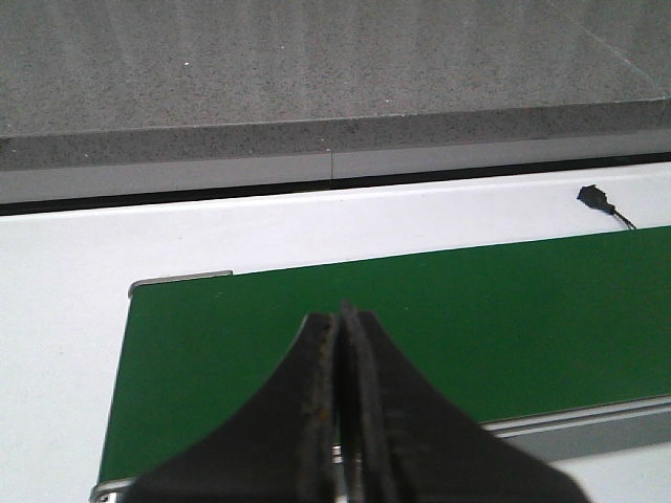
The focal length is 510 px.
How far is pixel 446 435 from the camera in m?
0.067

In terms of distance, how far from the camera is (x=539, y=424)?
32.5cm

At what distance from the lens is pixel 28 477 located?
0.359 m

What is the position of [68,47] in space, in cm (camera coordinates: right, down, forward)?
(-34.3, -23.1, 66.4)

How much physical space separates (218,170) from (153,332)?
24.9cm

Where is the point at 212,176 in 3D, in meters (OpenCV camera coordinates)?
(-0.140, -0.058, 0.580)

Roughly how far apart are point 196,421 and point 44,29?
63.3 centimetres

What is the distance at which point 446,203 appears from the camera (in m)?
0.586

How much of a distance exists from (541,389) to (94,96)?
1.714 feet

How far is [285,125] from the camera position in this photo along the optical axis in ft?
1.763

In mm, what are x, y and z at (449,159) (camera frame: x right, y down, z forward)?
(133, -81, 608)

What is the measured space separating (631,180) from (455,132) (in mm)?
232

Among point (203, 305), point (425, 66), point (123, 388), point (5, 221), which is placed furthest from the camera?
point (425, 66)

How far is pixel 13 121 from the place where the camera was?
0.529 meters

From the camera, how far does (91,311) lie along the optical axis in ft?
1.535

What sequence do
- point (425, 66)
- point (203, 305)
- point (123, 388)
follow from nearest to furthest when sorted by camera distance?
point (123, 388) < point (203, 305) < point (425, 66)

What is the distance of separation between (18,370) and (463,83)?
0.525 metres

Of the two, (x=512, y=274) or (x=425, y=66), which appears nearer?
(x=512, y=274)

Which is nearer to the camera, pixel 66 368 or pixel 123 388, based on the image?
pixel 123 388

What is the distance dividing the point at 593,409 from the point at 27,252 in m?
0.523

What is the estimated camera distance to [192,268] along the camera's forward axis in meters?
0.508

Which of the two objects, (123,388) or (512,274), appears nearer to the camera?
(123,388)

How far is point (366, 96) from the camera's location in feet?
1.881
